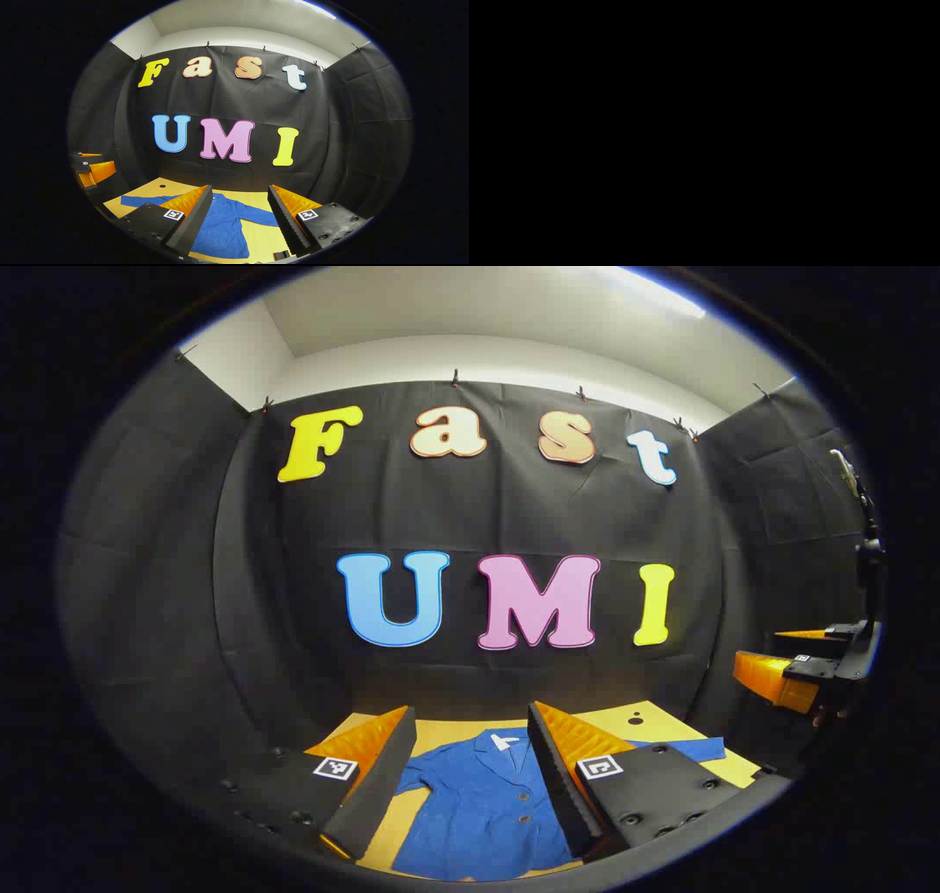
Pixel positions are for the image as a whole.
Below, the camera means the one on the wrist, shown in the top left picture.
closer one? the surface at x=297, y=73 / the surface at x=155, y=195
The surface at x=155, y=195

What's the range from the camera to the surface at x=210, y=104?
85.4 cm

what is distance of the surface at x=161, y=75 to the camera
81.5 cm

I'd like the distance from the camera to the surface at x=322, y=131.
84.5 cm

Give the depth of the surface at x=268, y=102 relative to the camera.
84.2 cm

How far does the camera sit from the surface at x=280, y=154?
85.3 cm

